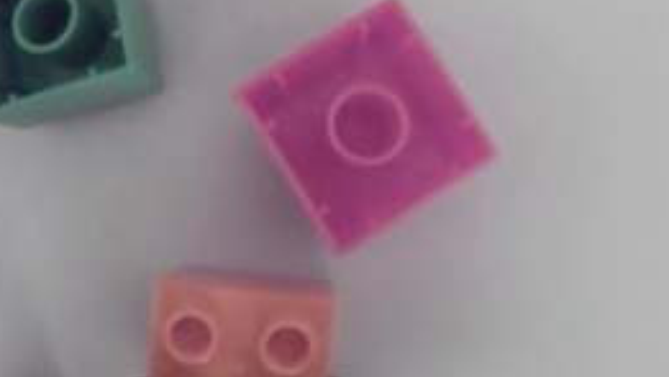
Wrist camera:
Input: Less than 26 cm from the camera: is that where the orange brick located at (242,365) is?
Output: yes
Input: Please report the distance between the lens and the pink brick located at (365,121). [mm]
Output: around 97 mm
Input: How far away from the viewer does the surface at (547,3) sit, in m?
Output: around 0.115 m
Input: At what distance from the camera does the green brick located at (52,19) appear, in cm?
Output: around 9.9 cm
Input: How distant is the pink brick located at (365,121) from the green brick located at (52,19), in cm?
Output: around 6.2 cm
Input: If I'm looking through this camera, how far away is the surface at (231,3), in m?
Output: around 0.113 m
